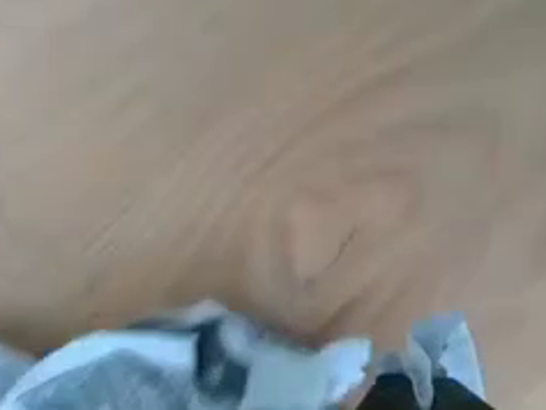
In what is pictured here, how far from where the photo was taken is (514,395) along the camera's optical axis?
0.163 m

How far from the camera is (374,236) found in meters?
0.149

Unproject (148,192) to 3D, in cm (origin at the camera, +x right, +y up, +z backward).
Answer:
(-2.3, 0.2, -14.6)

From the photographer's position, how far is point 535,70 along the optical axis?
138 millimetres

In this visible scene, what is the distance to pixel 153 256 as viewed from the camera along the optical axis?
15.1 cm

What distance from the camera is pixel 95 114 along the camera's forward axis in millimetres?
141

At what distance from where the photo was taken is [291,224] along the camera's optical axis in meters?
0.148

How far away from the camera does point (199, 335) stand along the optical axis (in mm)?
142

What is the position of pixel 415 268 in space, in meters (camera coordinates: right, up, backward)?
(0.030, -0.013, -0.152)

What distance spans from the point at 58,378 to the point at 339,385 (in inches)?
2.14

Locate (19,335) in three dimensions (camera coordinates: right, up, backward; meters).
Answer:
(-0.052, -0.027, -0.157)

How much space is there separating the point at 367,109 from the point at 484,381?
0.068 m

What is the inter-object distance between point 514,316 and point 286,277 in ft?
0.165

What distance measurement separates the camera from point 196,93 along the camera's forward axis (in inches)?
5.49

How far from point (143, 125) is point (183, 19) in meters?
0.020

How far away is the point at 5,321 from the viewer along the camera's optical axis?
15.6 cm

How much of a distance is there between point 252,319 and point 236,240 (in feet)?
0.058
